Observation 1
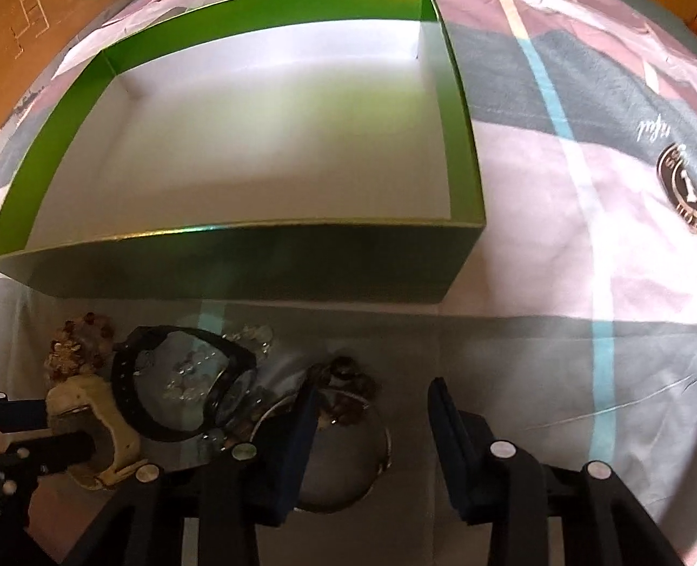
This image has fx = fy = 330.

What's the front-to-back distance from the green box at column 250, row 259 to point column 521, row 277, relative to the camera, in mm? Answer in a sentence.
Point column 521, row 277 is 39 millimeters farther back.

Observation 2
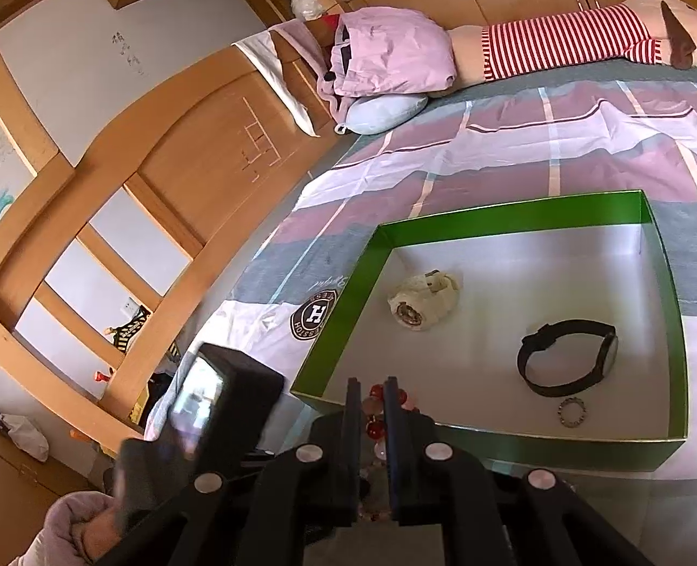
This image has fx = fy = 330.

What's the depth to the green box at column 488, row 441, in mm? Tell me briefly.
Depth: 162 millimeters.

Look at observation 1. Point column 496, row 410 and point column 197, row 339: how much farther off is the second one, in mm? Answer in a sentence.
Depth difference is 23 millimeters.

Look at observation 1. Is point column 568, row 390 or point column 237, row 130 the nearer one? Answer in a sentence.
Point column 568, row 390 is nearer the lens.

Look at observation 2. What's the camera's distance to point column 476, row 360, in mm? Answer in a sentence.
Its depth is about 259 millimeters.

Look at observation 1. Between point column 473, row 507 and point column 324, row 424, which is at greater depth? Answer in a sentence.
Point column 324, row 424 sits farther back.

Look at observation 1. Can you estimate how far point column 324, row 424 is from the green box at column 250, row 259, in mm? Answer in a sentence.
My estimate is 76 millimeters.

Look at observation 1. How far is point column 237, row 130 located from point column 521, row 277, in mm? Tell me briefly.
196 millimeters or so.

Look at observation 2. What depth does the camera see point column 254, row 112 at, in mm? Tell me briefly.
Roughly 745 millimeters from the viewpoint.

